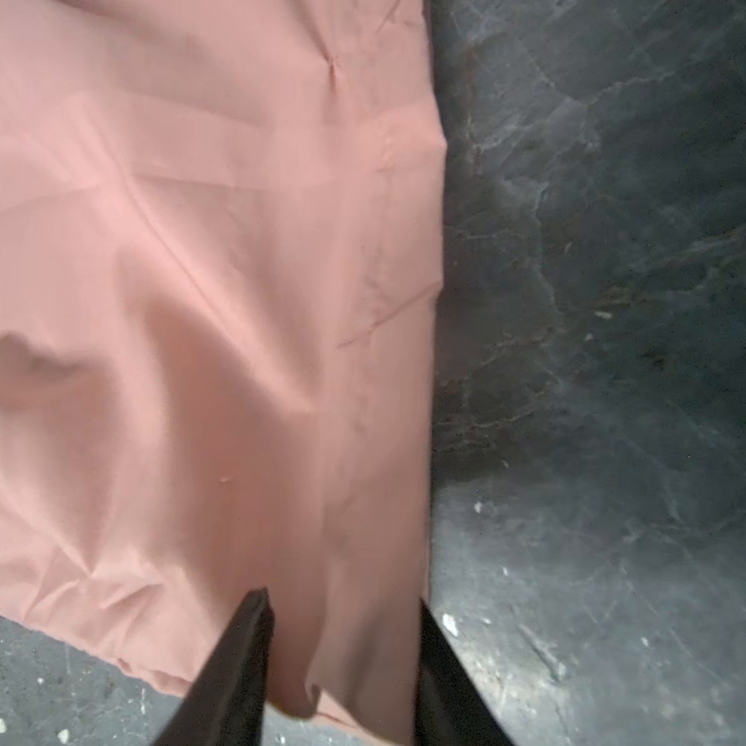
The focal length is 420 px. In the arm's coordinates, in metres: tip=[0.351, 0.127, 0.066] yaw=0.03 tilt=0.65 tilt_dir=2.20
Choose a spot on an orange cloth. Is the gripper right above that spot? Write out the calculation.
Orange cloth: pixel (105, 211)
Where the gripper would land: (396, 533)
Offset right in the image: about -0.102 m
Offset up in the image: about 0.112 m
Image right, in the arm's axes = (cos(yaw), sin(yaw)) = (cos(0.03), sin(0.03)) = (1.000, 0.030)
Image up, in the arm's axes = (-sin(yaw), cos(yaw)) = (-0.030, 1.000)
Move = offset right * image right + offset up * image up = -0.102 * (1.000, 0.030) + 0.112 * (-0.030, 1.000) = (-0.105, 0.109) m
Target = tip + move = (0.351, 0.127) + (-0.105, 0.109) = (0.246, 0.236) m
Length of the move = sqrt((-0.105)^2 + 0.109^2) = 0.151 m
Lined up (within 0.02 m)? 0.151 >= 0.02, so no
